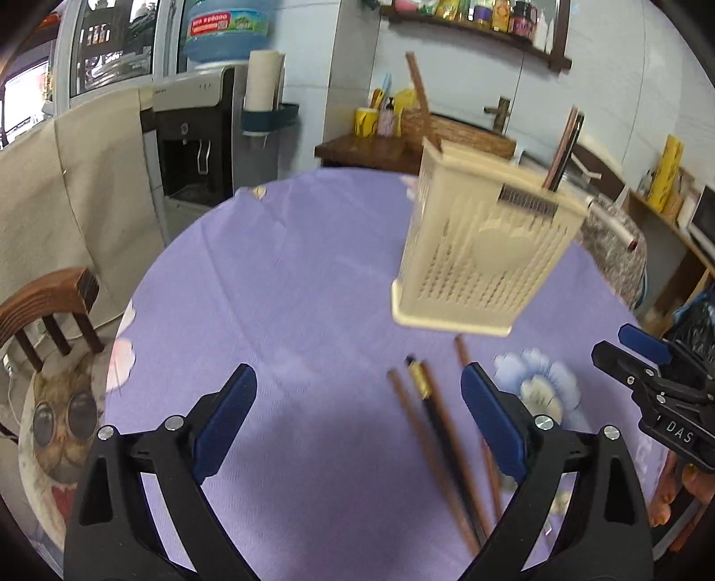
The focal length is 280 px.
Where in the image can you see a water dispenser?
(197,130)

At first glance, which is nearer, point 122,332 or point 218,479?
point 218,479

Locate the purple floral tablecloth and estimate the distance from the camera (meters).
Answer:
(277, 277), 0.277 meters

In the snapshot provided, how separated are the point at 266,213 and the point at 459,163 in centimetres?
29.1

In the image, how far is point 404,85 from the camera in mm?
884

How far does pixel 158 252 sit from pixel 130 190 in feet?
0.923

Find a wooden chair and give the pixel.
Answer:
(49, 309)

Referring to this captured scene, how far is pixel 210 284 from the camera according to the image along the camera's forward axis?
0.255m

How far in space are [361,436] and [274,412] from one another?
64 millimetres

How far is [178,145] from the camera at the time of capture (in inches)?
24.99

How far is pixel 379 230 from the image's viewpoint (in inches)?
14.63

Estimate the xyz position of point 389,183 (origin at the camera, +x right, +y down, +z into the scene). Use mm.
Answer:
(63, -203, 503)

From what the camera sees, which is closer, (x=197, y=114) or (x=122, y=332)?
(x=122, y=332)

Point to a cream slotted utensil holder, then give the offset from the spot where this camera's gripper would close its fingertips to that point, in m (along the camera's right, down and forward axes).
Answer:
(483, 250), offset (0.096, -0.064, 0.063)

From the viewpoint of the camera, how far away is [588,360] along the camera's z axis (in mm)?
235

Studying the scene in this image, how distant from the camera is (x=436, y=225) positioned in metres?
0.184

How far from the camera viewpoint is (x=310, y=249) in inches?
12.60

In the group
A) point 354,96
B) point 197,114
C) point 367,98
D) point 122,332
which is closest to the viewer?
point 122,332

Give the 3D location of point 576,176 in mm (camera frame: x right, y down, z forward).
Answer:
(657, -337, 575)

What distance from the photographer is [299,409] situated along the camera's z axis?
0.180 metres

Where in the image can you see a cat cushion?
(63,429)

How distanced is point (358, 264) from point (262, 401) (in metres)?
0.184
